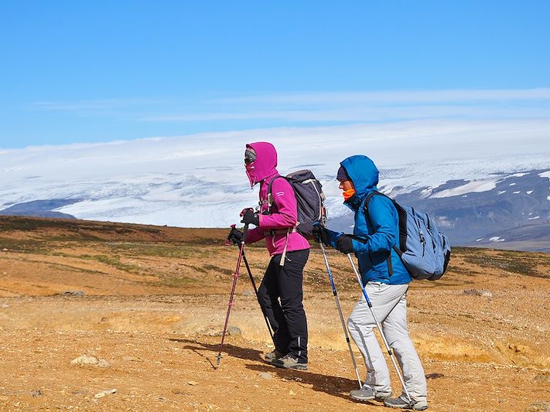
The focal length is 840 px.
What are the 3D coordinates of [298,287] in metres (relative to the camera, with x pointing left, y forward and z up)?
(-0.33, 11.85, -1.16)

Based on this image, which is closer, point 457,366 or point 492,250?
point 457,366

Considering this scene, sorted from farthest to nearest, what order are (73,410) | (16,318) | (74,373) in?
(16,318) > (74,373) > (73,410)

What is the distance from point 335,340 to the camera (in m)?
17.9

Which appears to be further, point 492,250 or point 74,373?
point 492,250

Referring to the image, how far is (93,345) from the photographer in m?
13.2

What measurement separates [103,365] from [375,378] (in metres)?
3.83

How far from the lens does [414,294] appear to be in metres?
26.7

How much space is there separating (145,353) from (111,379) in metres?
2.10

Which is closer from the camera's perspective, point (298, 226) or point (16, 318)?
point (298, 226)

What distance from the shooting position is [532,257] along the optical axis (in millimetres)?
61862

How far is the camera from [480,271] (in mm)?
51243

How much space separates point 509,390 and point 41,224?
1990 inches

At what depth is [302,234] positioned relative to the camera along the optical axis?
11731 millimetres

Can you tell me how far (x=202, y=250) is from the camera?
46.2m

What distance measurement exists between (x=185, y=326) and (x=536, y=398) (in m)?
8.22

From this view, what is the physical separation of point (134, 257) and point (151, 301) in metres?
18.9

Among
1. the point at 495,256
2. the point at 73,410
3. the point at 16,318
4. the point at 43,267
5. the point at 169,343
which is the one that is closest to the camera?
the point at 73,410

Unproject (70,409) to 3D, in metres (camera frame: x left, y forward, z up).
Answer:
(2.10, 8.63, -2.10)

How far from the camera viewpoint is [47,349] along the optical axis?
12.7 meters

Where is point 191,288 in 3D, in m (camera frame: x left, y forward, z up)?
(3.55, 35.57, -3.52)

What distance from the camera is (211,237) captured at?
2501 inches

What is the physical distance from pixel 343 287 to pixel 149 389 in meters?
30.1
